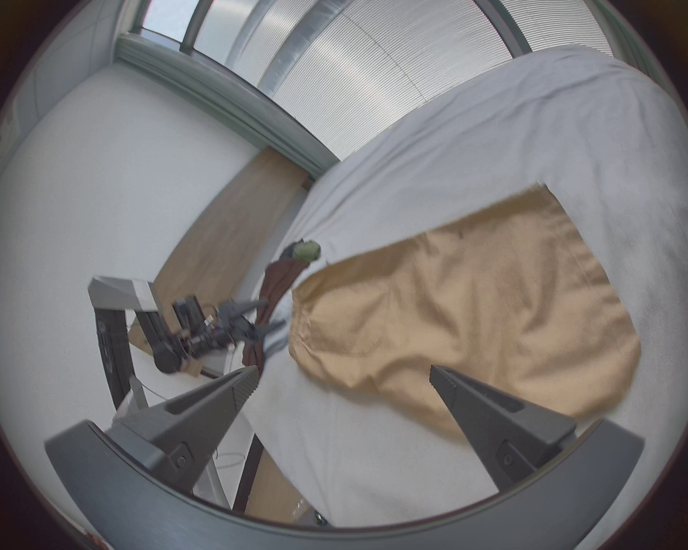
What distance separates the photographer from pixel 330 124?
105.7 cm

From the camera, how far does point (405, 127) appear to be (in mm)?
664

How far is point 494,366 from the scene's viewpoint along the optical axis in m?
0.140

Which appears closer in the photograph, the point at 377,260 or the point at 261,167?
the point at 377,260

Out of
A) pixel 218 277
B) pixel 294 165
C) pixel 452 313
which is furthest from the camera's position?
pixel 294 165

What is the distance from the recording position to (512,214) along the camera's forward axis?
183 millimetres

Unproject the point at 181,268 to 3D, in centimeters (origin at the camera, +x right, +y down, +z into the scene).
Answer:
(-80.1, -3.1, 74.1)

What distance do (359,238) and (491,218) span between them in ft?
0.960

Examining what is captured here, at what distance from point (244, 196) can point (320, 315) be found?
1056 millimetres

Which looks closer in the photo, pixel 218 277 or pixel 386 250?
pixel 386 250

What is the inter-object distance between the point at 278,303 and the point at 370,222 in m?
0.331

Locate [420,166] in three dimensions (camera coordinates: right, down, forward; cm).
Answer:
(19.1, -27.0, 40.7)

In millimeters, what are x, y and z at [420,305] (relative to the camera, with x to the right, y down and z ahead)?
(100, 39, 231)

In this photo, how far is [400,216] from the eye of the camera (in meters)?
0.371

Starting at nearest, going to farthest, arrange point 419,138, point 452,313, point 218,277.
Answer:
point 452,313 < point 419,138 < point 218,277

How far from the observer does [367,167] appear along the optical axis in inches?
26.60

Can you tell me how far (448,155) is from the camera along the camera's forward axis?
346 mm

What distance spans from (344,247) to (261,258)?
0.717 metres

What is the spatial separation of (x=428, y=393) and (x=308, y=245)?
516mm

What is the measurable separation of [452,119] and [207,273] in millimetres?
1189

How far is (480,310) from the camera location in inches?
6.99

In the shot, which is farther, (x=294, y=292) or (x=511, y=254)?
(x=294, y=292)

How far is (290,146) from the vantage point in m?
1.147
